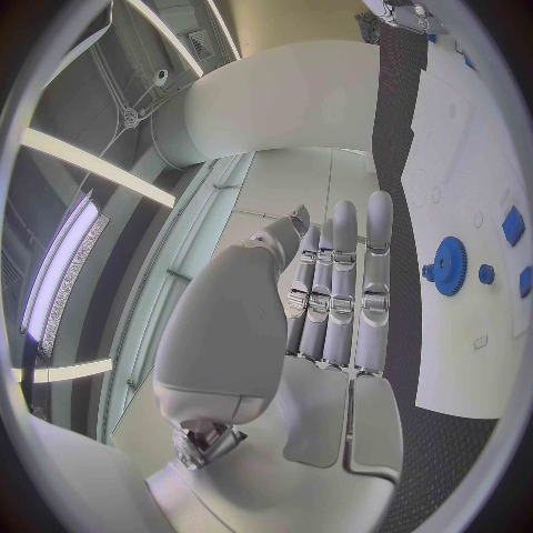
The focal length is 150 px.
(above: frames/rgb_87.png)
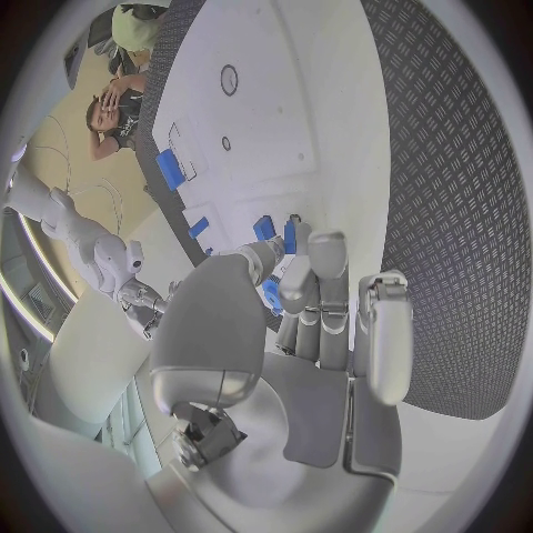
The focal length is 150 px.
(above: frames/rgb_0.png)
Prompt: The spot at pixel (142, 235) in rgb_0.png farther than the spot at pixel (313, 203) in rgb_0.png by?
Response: 99.8 cm.

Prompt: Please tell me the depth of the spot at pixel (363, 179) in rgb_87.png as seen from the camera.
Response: 129.6 cm.

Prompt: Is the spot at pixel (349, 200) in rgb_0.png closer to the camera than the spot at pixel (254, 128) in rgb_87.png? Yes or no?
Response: Yes.

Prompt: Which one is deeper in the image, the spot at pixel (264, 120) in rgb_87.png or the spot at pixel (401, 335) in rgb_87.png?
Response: The spot at pixel (264, 120) in rgb_87.png.

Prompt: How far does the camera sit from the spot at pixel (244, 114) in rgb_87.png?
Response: 100.9 cm.

